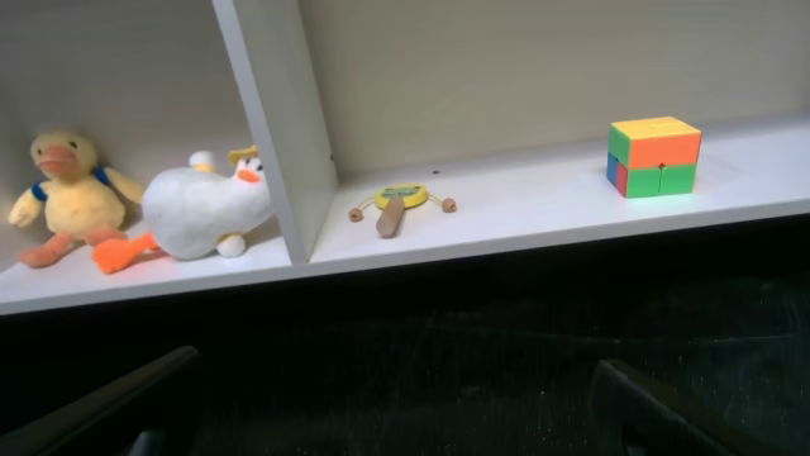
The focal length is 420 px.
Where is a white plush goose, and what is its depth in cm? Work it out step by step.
Pixel: (196, 217)
Edge pixels: (173, 168), (186, 258)
Apparent size = √((186 − 173)² + (258 − 168)²) = 91 px
True size ≈ 7.6 cm
Depth = focal length × true size / apparent size = 420 × 7.6 / 91 = 35.1 cm
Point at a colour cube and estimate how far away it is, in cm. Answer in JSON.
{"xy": [653, 155], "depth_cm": 32.4}
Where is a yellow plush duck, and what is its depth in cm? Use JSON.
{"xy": [63, 190], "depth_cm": 40.3}
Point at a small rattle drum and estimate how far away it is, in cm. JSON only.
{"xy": [399, 207], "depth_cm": 37.8}
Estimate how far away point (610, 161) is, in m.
0.37
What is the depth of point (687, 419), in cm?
6.9
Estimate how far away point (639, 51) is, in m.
0.45
